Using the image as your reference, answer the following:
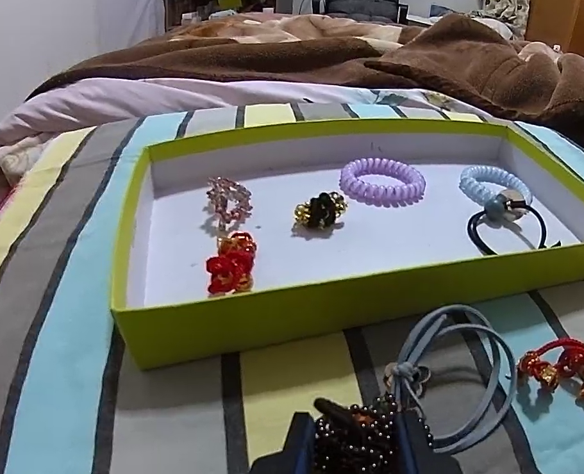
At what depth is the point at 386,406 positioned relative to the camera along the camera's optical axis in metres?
0.12

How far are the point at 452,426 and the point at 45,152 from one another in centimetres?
40.7

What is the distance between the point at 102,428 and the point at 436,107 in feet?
1.83

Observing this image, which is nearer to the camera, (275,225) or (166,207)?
(275,225)

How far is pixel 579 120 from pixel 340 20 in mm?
829

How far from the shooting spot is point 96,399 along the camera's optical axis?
0.13 metres

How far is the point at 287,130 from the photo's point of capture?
261 mm

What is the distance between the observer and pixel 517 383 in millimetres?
134

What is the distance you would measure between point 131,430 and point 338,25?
3.935 ft

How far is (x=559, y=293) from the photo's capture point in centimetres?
17.8

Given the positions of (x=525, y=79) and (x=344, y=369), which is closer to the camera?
(x=344, y=369)

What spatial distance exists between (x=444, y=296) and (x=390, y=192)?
0.290 ft

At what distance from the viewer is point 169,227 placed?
22.1 cm

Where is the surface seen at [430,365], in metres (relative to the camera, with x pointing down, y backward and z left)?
(0.050, -0.144, -0.055)

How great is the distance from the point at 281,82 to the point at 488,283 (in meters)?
0.48

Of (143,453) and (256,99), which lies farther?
(256,99)

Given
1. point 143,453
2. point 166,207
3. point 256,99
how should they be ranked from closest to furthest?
point 143,453
point 166,207
point 256,99

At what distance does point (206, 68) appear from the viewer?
657mm

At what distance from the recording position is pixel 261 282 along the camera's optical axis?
18.1 cm

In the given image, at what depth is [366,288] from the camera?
0.14m

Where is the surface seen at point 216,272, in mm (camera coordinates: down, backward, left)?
(14, -166, 32)

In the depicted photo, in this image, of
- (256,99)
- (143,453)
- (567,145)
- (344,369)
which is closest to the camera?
(143,453)

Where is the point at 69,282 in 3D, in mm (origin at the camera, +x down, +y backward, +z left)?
(18, -189, 121)
